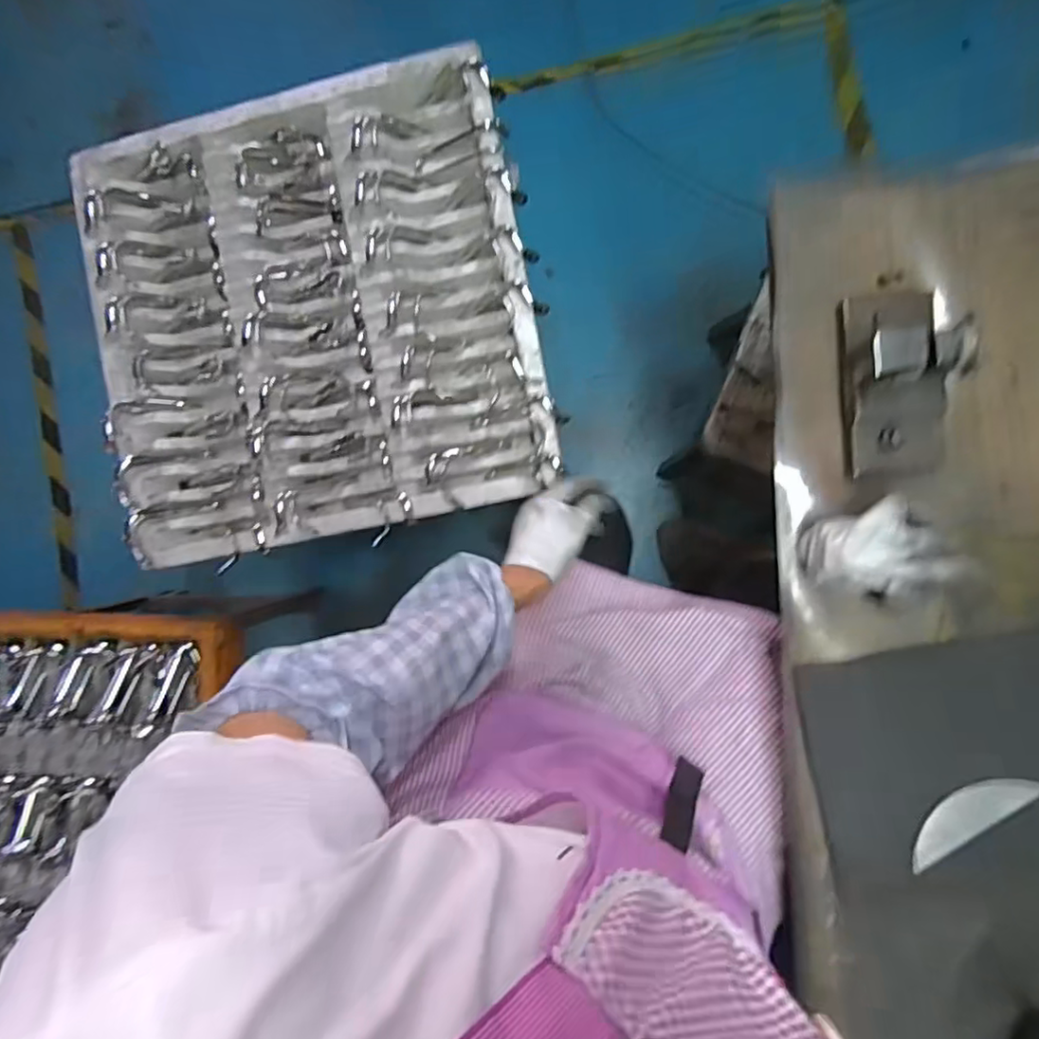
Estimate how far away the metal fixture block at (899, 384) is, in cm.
43.3
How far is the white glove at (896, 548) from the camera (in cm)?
43.7
